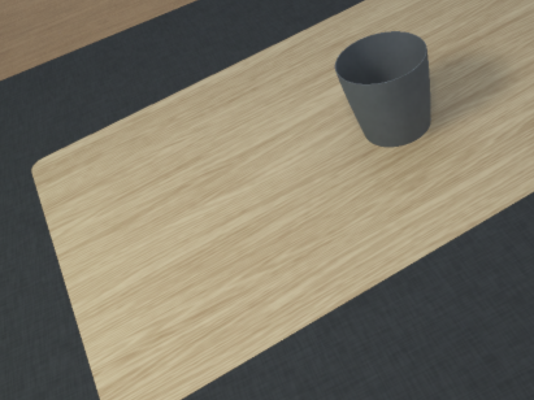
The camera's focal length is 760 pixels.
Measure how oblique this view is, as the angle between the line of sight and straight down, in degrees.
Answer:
51
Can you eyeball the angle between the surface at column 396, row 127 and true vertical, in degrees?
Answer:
8
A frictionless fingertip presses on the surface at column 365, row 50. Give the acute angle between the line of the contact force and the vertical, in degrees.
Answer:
85
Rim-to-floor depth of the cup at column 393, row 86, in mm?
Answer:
78
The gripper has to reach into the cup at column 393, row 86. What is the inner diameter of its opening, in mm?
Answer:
89
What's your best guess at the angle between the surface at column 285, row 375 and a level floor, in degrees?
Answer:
0
